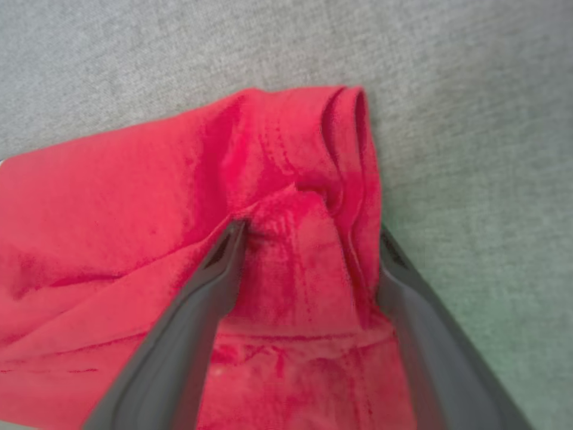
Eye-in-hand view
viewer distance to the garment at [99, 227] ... 11.6 centimeters
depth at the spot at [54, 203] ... 11.9 centimeters
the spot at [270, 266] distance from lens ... 9.5 centimeters
